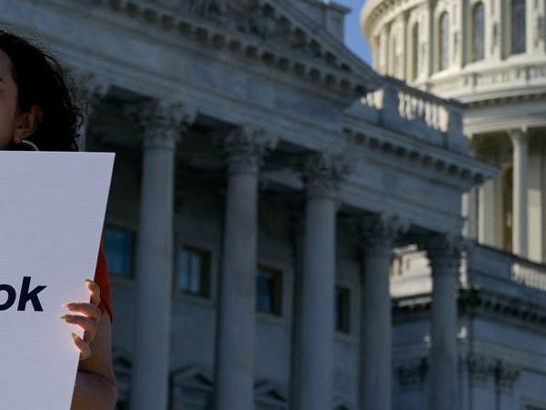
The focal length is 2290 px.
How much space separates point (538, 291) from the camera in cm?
7054

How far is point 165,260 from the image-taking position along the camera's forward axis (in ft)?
165

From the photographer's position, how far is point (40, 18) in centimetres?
4824

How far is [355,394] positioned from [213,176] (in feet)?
27.5

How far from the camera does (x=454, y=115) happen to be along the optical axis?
207 ft

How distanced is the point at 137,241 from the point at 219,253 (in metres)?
3.97

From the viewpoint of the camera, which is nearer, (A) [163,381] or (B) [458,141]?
(A) [163,381]

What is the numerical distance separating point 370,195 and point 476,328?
10.1m

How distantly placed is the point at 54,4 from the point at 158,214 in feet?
17.4

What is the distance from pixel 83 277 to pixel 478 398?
62235 millimetres

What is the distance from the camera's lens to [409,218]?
196 feet

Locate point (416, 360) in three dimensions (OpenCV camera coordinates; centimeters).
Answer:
(420, 454, 6733)

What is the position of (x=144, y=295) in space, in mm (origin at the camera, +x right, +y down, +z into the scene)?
(-2777, 1947, 49819)

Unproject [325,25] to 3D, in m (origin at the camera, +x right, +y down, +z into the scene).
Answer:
(1.35, -4.58, 58.50)

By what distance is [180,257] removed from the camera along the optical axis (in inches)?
2277

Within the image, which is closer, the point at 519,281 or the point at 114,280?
the point at 114,280

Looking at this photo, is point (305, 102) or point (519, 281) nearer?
point (305, 102)

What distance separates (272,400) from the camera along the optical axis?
5943 centimetres

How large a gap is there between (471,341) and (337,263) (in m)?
6.59

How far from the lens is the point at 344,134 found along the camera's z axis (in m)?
56.1

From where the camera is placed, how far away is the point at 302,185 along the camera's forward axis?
185ft
